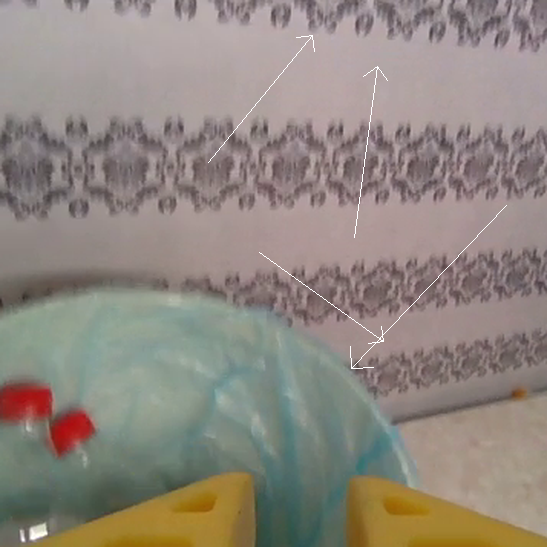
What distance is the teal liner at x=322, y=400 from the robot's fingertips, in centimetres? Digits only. 26.1
